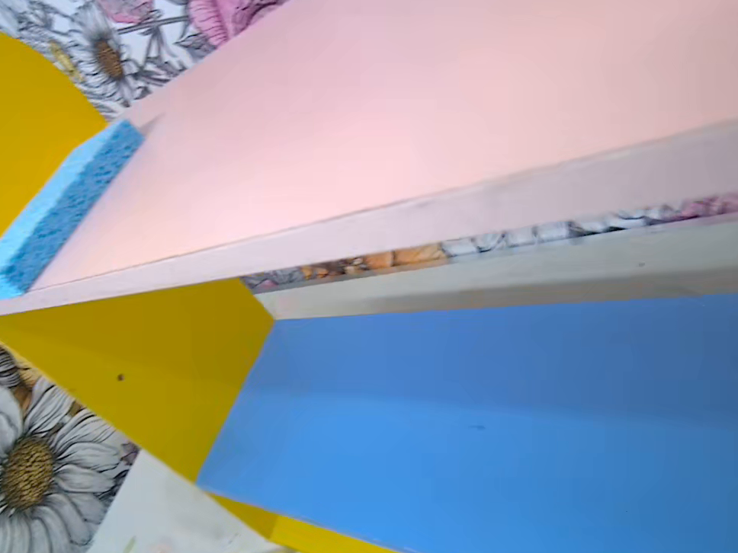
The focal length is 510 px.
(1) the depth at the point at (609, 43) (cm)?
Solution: 12.0 centimetres
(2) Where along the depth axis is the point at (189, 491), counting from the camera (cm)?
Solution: 67.4 centimetres
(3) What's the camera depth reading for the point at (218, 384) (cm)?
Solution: 51.3 centimetres
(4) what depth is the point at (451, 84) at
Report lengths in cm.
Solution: 14.4 centimetres
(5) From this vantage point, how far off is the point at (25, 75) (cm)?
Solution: 38.4 centimetres
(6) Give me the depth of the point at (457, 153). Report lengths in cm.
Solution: 12.0 centimetres
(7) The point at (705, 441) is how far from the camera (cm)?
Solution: 31.5 centimetres
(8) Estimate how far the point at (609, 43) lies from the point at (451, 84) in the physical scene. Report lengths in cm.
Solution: 3.6 centimetres
